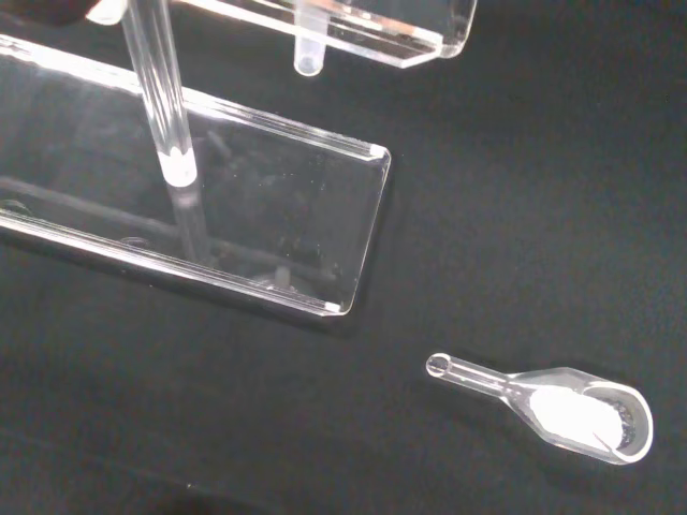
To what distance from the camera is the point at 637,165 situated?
371mm

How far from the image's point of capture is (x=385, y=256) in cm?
33.2

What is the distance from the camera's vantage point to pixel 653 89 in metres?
0.391

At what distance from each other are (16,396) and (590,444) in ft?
0.844

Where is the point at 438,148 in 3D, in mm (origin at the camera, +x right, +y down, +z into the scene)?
(50, -60, 359)

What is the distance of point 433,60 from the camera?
37.9 centimetres

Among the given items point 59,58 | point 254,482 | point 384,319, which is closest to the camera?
point 254,482

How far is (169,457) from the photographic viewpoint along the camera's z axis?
0.937 feet

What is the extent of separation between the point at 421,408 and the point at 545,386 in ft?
0.190

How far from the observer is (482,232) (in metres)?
0.344

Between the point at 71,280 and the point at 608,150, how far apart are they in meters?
0.291

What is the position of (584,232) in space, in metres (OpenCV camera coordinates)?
(0.127, -0.014, 0.351)

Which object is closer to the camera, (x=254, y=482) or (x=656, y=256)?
(x=254, y=482)

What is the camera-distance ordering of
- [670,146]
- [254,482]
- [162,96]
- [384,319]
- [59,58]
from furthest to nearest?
[670,146] → [59,58] → [384,319] → [254,482] → [162,96]

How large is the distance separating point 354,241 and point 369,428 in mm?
92

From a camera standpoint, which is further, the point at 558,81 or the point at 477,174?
the point at 558,81

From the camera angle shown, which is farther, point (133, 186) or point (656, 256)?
point (656, 256)

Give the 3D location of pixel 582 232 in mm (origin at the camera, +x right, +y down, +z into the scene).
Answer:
(125, -14, 351)

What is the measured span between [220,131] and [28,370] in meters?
0.147

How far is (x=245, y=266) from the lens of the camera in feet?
1.048

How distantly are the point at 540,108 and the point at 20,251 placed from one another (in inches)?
11.16

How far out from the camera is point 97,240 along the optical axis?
31.5cm

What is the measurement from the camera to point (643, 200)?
36.3 cm
